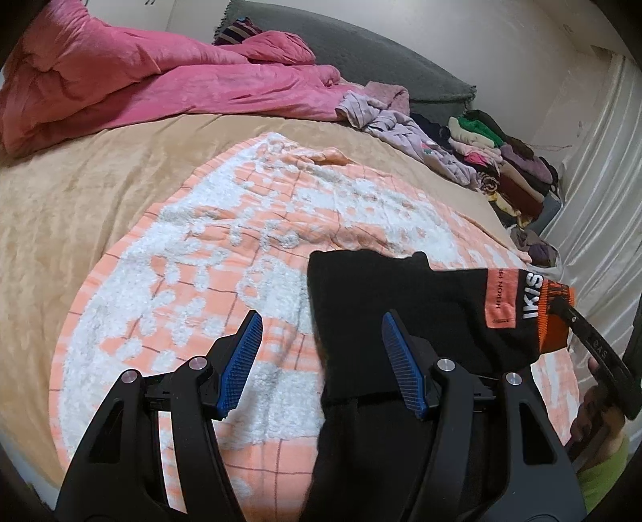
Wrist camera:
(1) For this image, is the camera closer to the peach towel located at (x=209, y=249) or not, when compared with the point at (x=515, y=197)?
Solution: yes
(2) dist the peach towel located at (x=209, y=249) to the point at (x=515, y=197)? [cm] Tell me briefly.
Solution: The distance separating the peach towel located at (x=209, y=249) and the point at (x=515, y=197) is roughly 200.5cm.
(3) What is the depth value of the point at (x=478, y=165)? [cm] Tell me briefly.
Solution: The point at (x=478, y=165) has a depth from the camera of 136.6cm.
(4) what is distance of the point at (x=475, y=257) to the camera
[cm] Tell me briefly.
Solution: The point at (x=475, y=257) appears at a camera distance of 49.0cm.
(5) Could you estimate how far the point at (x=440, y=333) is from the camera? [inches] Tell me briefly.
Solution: The depth of the point at (x=440, y=333) is 9.4in.
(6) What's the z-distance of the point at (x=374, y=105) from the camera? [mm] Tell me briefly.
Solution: The distance from the camera to the point at (x=374, y=105) is 860mm.
